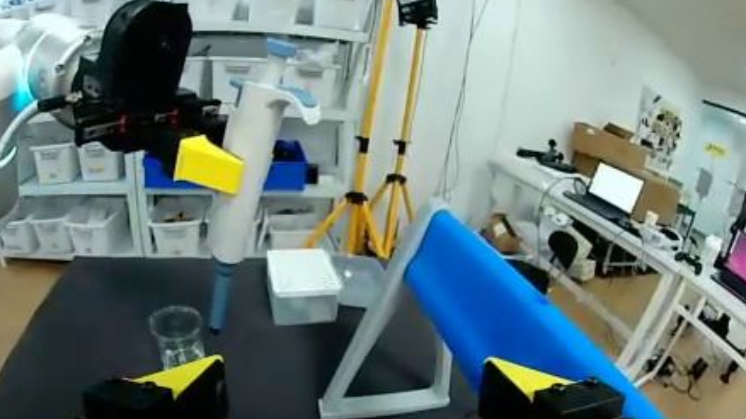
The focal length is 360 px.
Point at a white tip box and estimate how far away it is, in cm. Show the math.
Pixel: (307, 281)
Edge pixels: (268, 286), (343, 286)
Size in the image = 343 - 268 = 75 px
Real size ~ 11.2 cm
Depth = focal length * real size / size in the image = 360 * 11.2 / 75 = 53.8 cm
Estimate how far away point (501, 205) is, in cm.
276.2
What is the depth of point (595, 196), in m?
1.749
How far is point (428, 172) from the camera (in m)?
2.590
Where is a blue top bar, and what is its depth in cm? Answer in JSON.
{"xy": [486, 300], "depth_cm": 21.1}
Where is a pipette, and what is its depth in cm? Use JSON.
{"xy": [251, 164], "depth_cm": 19.7}
